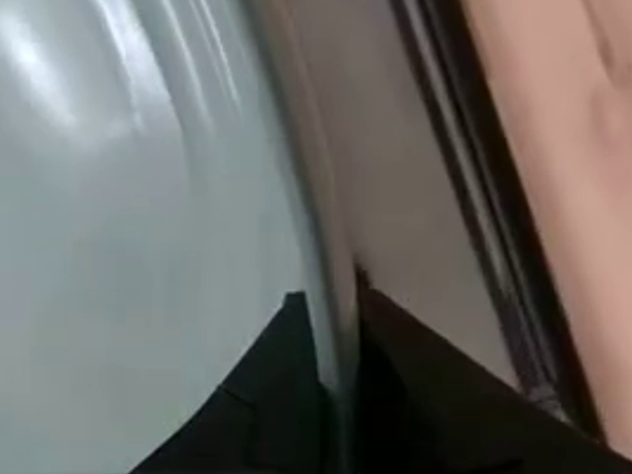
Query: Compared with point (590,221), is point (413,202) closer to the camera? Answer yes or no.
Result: No.
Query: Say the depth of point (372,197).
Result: Approximately 2.77 m.
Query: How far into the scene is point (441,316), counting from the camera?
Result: I'd say 2.57 m.
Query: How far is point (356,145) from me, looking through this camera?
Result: Somewhere near 2.77 m.
